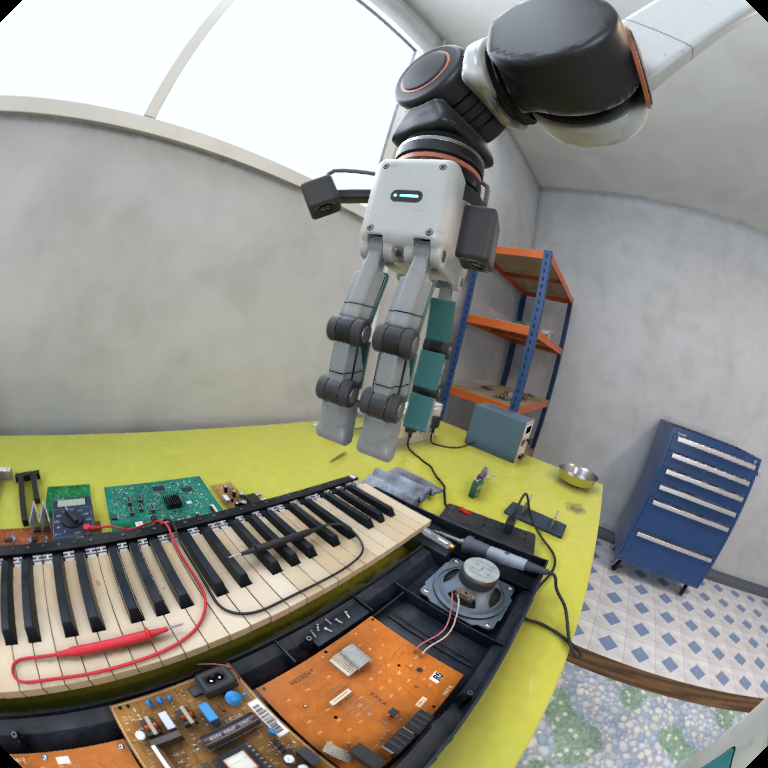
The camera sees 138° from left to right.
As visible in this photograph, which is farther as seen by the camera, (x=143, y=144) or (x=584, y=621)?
(x=584, y=621)

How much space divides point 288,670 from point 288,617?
3.02 inches

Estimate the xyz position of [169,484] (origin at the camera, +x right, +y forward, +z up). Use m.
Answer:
(-0.374, 0.447, -0.175)

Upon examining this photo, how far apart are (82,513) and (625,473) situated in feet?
8.49

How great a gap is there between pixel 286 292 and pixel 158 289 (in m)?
0.36

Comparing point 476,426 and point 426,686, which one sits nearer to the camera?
point 426,686

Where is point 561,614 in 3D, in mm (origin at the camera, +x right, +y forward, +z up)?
(264, 332, -342)

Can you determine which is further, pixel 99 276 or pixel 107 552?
pixel 99 276

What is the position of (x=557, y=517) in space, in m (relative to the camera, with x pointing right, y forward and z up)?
(0.423, 0.648, -0.325)

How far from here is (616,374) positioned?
1.79m

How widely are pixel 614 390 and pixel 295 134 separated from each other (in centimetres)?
228.4

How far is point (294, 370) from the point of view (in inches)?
36.62

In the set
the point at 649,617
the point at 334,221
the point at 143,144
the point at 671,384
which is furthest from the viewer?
the point at 671,384

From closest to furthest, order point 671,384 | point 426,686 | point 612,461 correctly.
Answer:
point 426,686
point 671,384
point 612,461

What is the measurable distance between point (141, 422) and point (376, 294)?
2.446ft

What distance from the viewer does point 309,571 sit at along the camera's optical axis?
0.30m

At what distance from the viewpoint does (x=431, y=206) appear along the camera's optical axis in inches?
5.92

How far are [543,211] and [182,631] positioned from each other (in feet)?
9.47

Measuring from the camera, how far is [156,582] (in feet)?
0.68

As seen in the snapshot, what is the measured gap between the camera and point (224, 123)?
518mm

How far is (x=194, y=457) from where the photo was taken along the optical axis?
0.57 meters

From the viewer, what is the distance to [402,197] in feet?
0.51

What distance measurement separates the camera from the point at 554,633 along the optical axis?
0.30 meters
